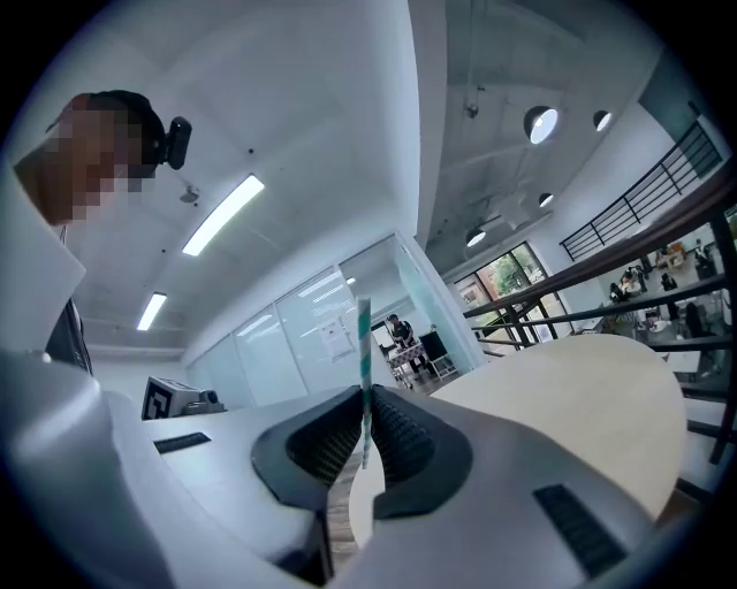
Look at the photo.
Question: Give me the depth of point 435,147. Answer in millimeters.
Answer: 1002 millimeters

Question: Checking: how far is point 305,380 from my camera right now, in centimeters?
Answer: 204.4 centimeters

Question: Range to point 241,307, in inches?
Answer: 96.8 inches

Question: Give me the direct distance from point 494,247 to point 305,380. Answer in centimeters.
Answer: 578.2 centimeters

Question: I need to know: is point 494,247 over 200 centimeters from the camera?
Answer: yes

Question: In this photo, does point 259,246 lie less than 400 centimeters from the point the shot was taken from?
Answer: yes

